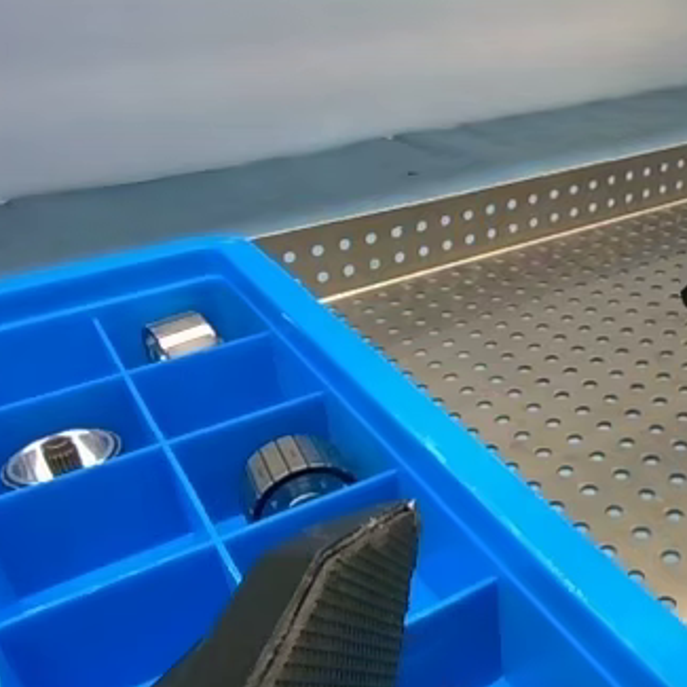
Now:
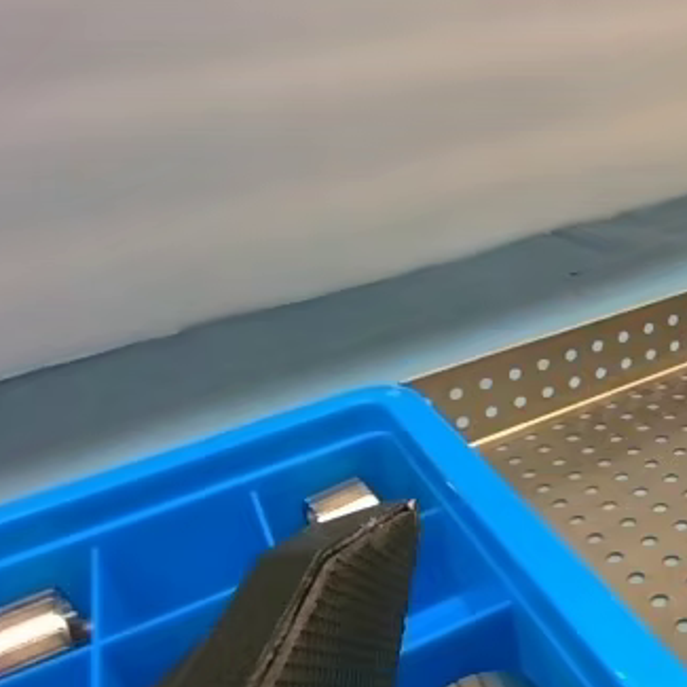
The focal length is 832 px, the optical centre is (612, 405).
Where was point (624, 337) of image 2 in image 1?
[446, 220]
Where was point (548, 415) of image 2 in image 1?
[376, 284]
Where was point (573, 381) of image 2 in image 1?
[398, 256]
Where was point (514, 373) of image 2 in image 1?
[344, 243]
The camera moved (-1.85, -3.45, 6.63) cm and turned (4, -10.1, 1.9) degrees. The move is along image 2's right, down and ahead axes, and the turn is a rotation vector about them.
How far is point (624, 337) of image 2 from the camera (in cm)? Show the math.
Match in image 1: (446, 220)
Lens distortion: small
With the camera's turn undone = (446, 220) rotated by (-4, 10.1, -1.9) degrees = (591, 286)
Parallax in y = 286 − 337 = -51 px
Pixels from centre = 286 − 405 = -119 px
Depth = (focal length × move down − pixels from centre × move ahead) / parallax = (832 × (-3.45) − (-119) × 6.63) / (-51) = (-2870.4 − (-788.97)) / (-51) = -2081.43 / (-51) = 40.8 cm
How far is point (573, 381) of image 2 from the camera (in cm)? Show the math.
Match in image 1: (398, 256)
Lens distortion: small
With the camera's turn undone = (398, 256) rotated by (-4, 10.1, -1.9) degrees = (547, 323)
Parallax in y = 323 − 381 = -58 px
Pixels from centre = 323 − 405 = -82 px
Depth = (focal length × move down − pixels from centre × move ahead) / parallax = (832 × (-3.45) − (-82) × 6.63) / (-58) = (-2870.4 − (-543.66)) / (-58) = -2326.74 / (-58) = 40.1 cm
